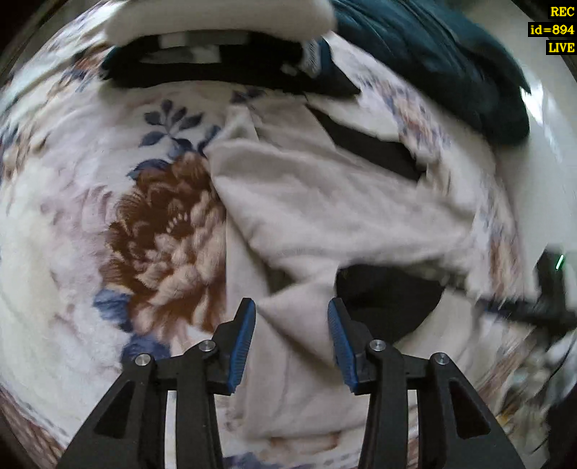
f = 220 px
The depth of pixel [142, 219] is 14 centimetres.
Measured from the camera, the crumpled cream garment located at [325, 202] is 19 centimetres away.
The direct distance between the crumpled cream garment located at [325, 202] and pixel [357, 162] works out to 7 centimetres.
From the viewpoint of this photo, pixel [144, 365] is 6 centimetres away.
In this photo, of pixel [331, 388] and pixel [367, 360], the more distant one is pixel [331, 388].
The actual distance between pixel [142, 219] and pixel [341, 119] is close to 25 centimetres.
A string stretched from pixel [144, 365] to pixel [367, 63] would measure 52 centimetres.
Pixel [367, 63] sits 32 centimetres from the camera.
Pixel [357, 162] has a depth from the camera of 22 centimetres.
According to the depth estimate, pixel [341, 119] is 24 centimetres from the camera.
